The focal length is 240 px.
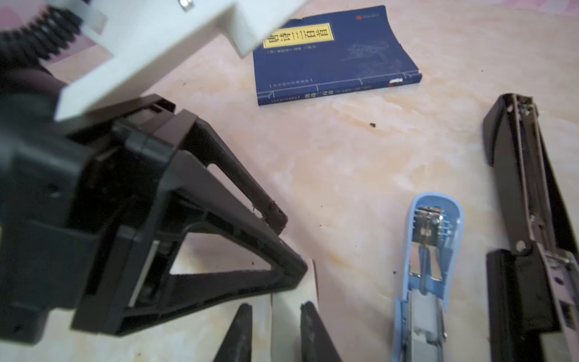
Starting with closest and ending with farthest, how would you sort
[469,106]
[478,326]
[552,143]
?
[478,326] < [552,143] < [469,106]

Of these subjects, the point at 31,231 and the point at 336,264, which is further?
the point at 336,264

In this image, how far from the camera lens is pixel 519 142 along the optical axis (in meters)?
0.185

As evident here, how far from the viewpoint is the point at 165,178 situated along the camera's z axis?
6.6cm

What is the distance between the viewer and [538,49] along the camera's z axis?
307 mm

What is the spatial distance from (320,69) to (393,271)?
0.713ft

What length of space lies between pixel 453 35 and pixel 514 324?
343 millimetres

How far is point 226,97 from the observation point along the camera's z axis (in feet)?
0.915

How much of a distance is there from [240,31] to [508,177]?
20.2 centimetres

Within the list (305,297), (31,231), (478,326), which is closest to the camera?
(31,231)

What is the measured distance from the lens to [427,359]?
12.2cm

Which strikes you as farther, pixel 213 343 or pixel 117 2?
pixel 213 343

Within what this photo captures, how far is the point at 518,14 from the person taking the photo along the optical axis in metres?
0.364

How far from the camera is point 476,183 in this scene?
0.653 ft

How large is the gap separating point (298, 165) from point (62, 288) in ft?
0.569

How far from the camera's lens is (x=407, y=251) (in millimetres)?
141

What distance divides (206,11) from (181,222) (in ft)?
0.203

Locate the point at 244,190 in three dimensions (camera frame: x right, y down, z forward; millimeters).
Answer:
(-27, 5, 140)

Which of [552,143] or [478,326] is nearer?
[478,326]

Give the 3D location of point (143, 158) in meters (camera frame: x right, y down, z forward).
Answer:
(-0.048, -0.007, 0.073)

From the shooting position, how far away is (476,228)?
17.8 cm

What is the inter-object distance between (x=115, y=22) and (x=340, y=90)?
0.230 m

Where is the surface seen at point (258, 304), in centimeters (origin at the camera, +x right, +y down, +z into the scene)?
(-2.1, 7.4, 15.1)
